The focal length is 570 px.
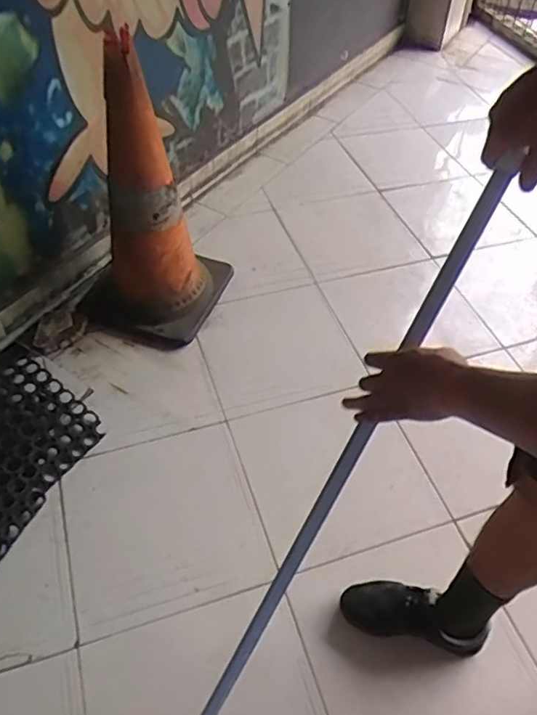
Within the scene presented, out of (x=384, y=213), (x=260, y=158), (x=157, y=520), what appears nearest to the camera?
(x=157, y=520)

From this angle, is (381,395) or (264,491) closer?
(381,395)

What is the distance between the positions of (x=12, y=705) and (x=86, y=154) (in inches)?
50.64

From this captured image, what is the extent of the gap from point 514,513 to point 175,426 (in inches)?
32.75

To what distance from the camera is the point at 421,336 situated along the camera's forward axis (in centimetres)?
67.9

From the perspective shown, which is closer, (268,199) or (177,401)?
(177,401)

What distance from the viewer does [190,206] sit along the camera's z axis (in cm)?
201.0

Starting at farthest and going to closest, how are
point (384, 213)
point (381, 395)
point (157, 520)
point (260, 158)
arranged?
point (260, 158), point (384, 213), point (157, 520), point (381, 395)

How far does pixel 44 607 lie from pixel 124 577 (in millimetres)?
160

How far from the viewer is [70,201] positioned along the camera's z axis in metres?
1.593

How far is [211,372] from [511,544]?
2.898 feet

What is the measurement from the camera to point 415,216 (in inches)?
83.01

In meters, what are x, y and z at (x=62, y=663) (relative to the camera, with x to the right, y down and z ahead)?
(-0.387, 0.574, 1.068)

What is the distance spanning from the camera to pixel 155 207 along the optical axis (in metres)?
1.470

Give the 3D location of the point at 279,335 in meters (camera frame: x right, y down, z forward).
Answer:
(0.032, -0.065, 1.689)

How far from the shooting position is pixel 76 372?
1529 mm

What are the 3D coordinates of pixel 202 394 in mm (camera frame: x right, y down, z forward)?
(-176, 99, 1513)

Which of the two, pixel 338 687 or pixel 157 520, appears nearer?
pixel 338 687

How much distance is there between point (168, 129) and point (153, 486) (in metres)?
1.105

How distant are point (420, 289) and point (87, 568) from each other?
4.170 feet

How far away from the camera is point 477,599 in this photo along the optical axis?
1048 millimetres

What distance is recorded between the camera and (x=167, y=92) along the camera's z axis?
5.436 ft

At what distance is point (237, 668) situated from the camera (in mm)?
827
